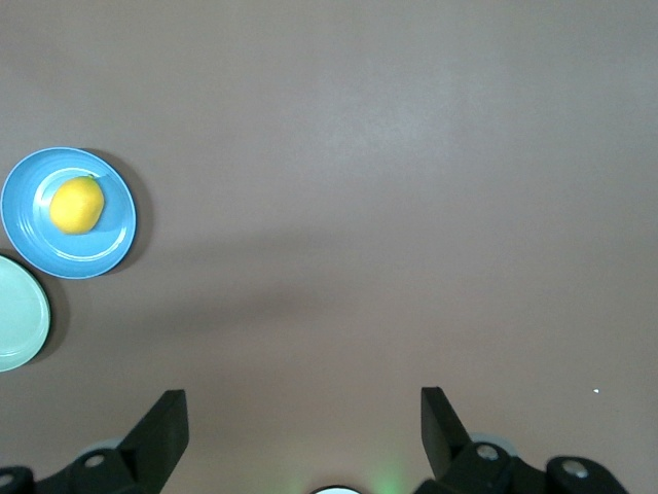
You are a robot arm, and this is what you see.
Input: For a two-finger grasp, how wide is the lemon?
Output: 3.2 inches.
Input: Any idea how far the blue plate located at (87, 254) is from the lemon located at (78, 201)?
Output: 4.1 inches.
